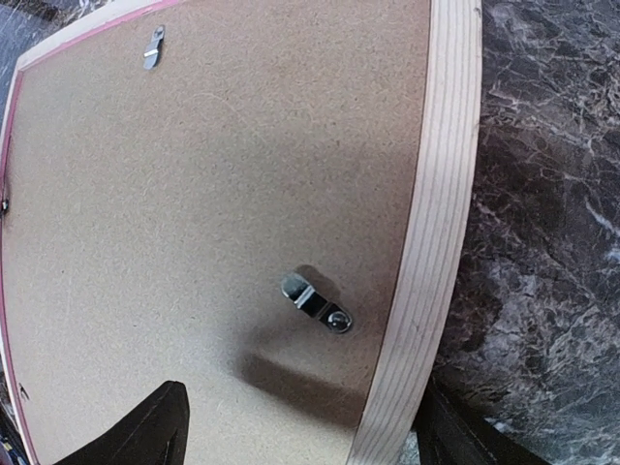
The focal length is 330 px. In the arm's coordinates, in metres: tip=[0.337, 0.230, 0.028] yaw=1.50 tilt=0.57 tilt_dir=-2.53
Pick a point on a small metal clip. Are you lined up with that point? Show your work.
Small metal clip: pixel (153, 48)
Spot straight below the gripper: (313, 388)
Offset right in the picture ≈ -0.083 m
Offset up in the picture ≈ 0.143 m
Picture right, in the arm's axes = (cos(yaw), sin(yaw)) = (cos(1.50), sin(1.50)) = (0.071, 0.997)
Picture up, in the arm's axes = (-sin(yaw), cos(yaw)) = (-0.997, 0.071)
Move = offset right × picture right + offset up × picture up = -0.083 × (0.071, 0.997) + 0.143 × (-0.997, 0.071) = (-0.148, -0.073) m
Goal = tip + move = (0.337, 0.230) + (-0.148, -0.073) = (0.189, 0.157) m
Length of the move = √((-0.148)² + (-0.073)²) = 0.165 m
Lined up (within 0.02 m)? 0.165 ≥ 0.02, so no
